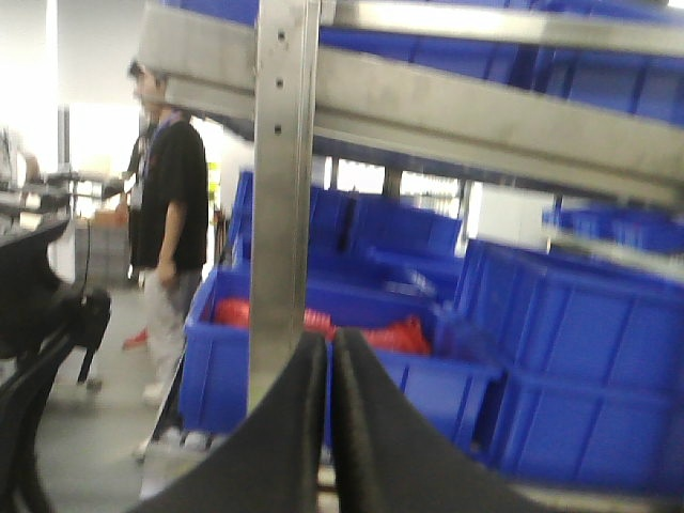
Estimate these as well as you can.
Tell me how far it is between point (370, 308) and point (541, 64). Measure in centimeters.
I'd say 56.8 centimeters.

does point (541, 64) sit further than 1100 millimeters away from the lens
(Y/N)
N

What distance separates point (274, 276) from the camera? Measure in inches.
It's 24.5 inches away.

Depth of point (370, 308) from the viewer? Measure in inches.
The depth is 43.4 inches.

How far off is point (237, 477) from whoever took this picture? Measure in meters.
Roughly 0.065 meters from the viewpoint.

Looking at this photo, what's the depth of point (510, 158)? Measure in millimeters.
It's 679 millimeters away.

